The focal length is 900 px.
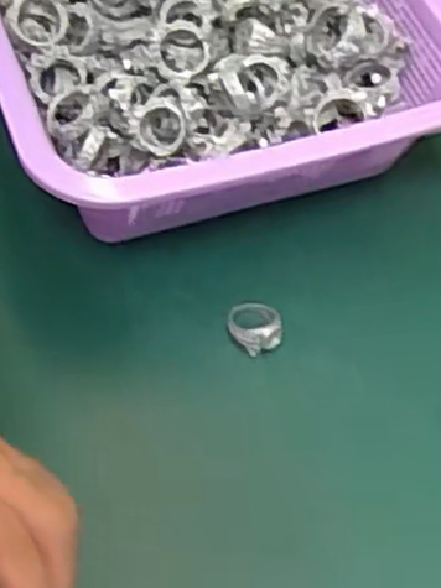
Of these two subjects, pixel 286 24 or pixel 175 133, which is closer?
pixel 175 133

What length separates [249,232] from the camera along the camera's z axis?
445 mm

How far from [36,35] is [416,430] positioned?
0.256 meters

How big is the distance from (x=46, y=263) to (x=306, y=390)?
0.138 meters

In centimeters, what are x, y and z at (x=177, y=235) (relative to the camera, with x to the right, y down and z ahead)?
(-2.1, -2.9, 44.2)

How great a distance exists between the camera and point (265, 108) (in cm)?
41.2

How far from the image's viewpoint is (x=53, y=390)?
1.380 ft

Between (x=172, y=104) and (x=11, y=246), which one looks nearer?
(x=172, y=104)

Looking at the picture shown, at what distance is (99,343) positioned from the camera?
42.3 centimetres

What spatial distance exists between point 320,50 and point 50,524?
0.278 meters

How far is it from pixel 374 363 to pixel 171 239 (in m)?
0.114

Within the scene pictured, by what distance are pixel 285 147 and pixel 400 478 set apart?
6.17 inches

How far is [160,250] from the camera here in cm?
43.8

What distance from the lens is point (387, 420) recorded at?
1.367 feet

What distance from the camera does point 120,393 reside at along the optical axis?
418 millimetres

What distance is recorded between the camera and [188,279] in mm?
429

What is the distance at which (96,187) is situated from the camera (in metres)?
0.360

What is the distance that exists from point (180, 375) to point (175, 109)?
12.1 cm

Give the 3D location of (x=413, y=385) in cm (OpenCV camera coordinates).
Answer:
(9.0, 4.3, 42.5)

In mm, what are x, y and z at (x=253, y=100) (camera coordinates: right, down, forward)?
(15, -87, 404)
